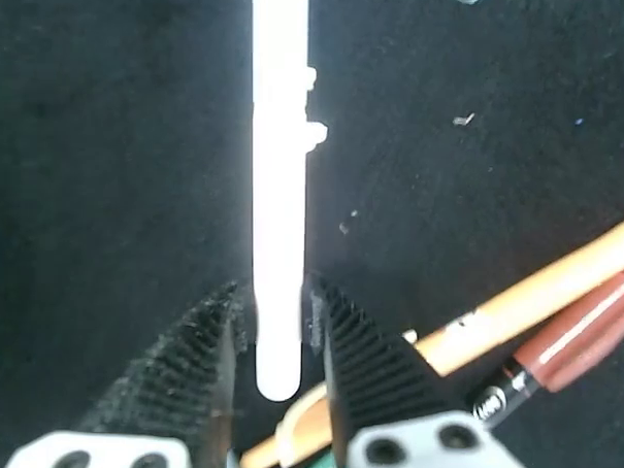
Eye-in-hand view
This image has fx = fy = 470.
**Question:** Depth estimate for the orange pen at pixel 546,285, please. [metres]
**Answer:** 0.133 metres.

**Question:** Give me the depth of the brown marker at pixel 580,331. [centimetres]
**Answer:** 13.7 centimetres.

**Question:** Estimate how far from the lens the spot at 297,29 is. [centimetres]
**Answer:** 10.4 centimetres.

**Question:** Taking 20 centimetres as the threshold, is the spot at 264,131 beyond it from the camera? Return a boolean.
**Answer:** False

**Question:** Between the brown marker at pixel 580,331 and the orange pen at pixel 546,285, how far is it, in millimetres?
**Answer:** 18 millimetres.

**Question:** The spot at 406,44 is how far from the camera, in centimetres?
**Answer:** 11.7 centimetres.

